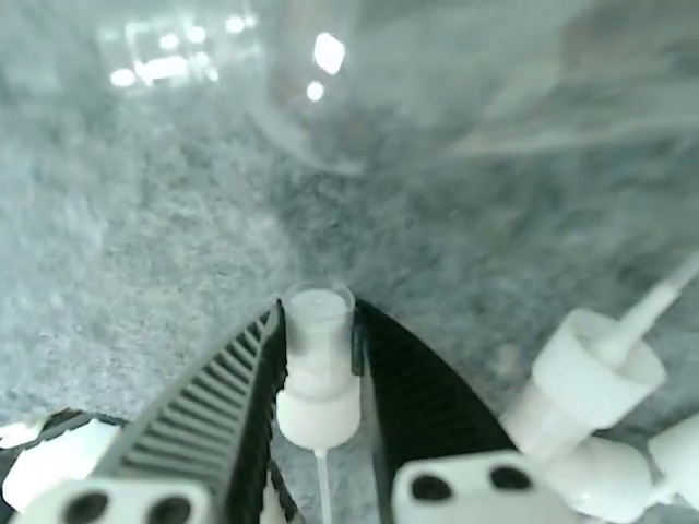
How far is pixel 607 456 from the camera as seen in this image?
0.132 m

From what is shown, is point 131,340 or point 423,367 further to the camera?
point 131,340

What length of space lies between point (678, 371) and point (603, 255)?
4.3cm

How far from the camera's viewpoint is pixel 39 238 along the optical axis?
5.32 inches

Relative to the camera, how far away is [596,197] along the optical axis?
0.337 ft

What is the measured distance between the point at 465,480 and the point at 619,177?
0.067 metres

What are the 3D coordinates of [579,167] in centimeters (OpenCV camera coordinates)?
(4.7, -2.0, 10.0)

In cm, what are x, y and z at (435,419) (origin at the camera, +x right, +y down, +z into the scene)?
(1.6, 2.9, 9.2)

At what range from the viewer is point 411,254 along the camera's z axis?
0.119m

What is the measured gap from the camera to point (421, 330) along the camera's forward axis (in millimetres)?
133

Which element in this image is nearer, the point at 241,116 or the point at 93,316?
the point at 241,116

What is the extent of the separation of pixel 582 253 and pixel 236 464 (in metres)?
0.085

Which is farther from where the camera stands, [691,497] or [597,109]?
[691,497]

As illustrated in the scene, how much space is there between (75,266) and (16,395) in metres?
0.082

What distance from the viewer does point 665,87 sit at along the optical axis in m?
0.088

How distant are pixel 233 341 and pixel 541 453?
0.270 ft

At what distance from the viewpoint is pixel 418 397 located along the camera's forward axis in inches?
3.87

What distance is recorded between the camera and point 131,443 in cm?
8.7

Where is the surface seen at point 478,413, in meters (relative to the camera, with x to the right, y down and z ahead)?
(0.025, 0.028, 0.093)

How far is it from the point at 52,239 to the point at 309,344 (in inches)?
3.00

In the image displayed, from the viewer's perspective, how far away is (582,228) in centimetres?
10.8
